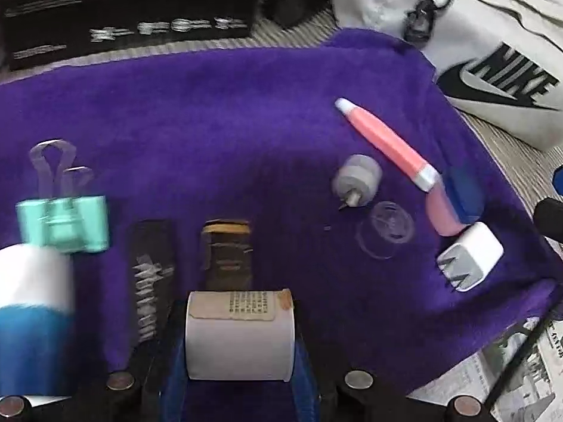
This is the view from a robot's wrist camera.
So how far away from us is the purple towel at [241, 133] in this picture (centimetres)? 22.1 cm
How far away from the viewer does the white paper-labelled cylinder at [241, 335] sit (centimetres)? 9.9 cm
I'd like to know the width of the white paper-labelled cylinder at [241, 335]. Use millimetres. 31 mm
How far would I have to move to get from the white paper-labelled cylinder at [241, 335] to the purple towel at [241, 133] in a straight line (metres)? 0.149 m
